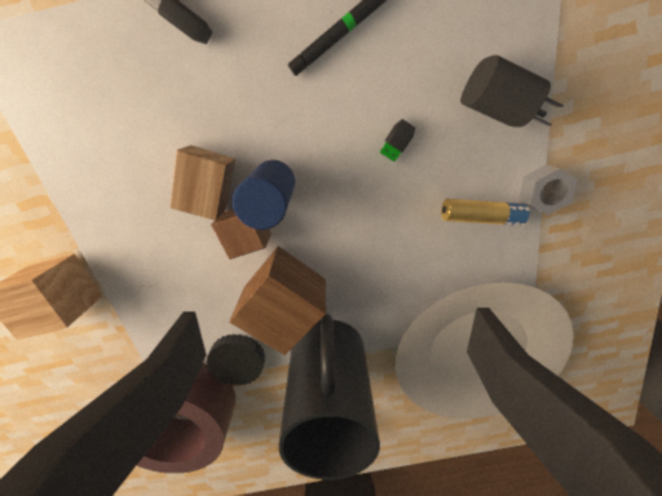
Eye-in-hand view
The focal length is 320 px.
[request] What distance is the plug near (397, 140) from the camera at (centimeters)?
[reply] 23.9cm
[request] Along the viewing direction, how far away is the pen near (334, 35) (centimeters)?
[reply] 21.1cm
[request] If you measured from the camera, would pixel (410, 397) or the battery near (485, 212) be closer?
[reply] the battery near (485, 212)
